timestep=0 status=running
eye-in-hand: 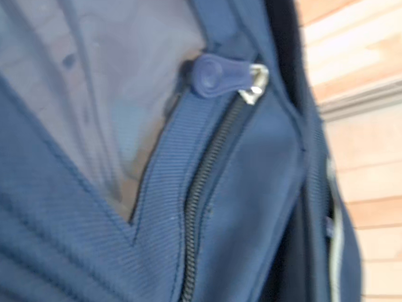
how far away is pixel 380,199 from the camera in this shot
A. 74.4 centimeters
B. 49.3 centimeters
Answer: A.
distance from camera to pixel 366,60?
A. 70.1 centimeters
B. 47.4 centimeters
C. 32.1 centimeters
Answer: A.
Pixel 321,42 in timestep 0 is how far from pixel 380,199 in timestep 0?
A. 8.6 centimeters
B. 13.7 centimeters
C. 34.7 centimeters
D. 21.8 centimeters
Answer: C.
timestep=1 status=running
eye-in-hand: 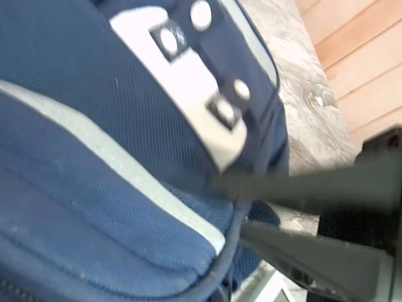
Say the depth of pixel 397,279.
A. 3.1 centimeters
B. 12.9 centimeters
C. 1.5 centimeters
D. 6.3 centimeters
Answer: B.
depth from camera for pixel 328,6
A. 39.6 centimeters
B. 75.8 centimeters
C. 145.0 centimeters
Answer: B.
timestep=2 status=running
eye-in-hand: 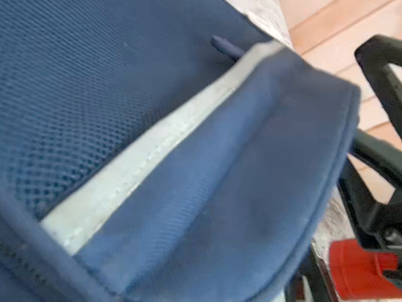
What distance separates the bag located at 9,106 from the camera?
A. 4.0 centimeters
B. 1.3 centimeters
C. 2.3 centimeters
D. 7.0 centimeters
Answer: D.
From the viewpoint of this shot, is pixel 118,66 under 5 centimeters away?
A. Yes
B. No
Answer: B.
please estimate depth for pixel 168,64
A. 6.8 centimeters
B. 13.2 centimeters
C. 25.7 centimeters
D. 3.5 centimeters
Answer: B.
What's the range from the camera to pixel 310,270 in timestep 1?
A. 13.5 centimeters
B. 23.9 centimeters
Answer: A.
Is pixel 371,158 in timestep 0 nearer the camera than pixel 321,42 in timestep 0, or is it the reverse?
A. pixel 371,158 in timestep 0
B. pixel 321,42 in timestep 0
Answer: B.
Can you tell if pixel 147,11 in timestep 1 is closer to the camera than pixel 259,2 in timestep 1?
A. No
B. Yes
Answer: B.
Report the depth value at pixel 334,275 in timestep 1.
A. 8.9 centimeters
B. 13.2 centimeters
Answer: B.
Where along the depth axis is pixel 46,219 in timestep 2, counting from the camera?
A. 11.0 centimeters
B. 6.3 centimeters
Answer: B.
